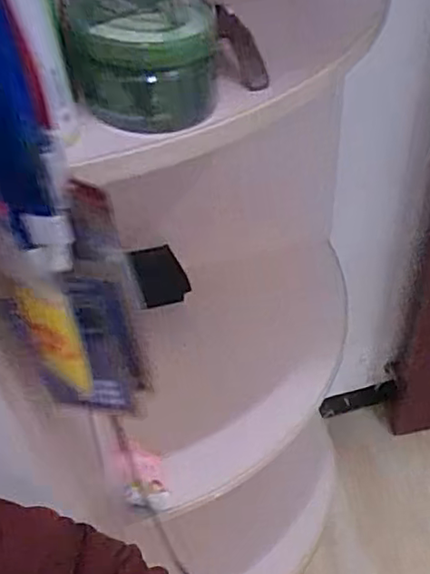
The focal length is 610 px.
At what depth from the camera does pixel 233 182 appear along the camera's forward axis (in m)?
1.106

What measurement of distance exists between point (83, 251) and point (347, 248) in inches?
46.62

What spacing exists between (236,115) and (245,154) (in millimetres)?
539

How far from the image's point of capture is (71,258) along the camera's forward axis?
1.280ft

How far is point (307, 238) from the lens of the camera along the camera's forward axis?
117.3cm

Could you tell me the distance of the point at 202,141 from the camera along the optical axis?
1.722 feet

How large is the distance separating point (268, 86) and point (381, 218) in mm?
929

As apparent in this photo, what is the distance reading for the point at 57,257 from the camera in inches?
15.29

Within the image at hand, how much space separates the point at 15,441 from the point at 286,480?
1.197 metres

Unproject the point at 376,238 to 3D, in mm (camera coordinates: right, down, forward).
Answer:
(385, -104, 1470)

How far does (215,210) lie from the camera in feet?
3.783

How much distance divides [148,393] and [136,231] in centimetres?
73.9

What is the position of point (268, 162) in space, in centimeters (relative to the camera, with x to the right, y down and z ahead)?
(9.6, -18.7, 107.1)

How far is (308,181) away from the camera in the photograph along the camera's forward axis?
3.614 feet

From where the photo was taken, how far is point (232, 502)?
148.0 cm

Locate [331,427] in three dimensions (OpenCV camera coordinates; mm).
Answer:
(326, 391, 1647)

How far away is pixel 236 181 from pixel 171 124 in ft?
1.970

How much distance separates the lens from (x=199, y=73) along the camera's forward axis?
49.0cm

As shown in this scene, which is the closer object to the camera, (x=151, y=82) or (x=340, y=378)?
(x=151, y=82)
